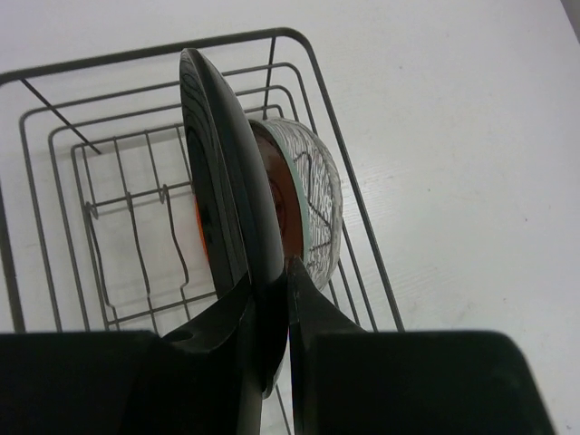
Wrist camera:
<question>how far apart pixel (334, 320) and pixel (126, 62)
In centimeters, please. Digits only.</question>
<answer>40.6</answer>
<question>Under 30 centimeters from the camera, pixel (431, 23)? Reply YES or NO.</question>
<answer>NO</answer>
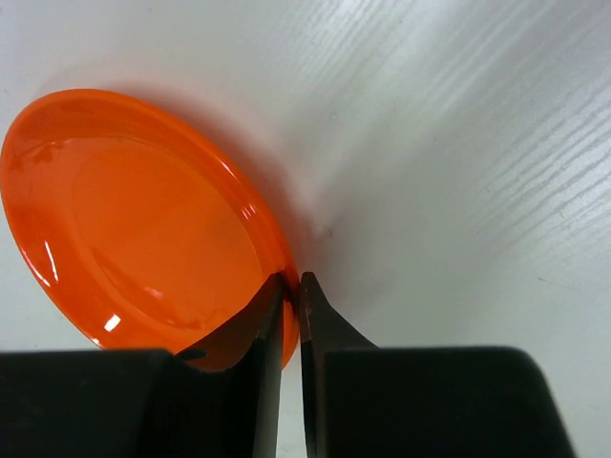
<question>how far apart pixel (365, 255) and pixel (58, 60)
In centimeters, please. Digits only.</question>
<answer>14.6</answer>
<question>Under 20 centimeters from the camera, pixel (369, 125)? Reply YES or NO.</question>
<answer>YES</answer>
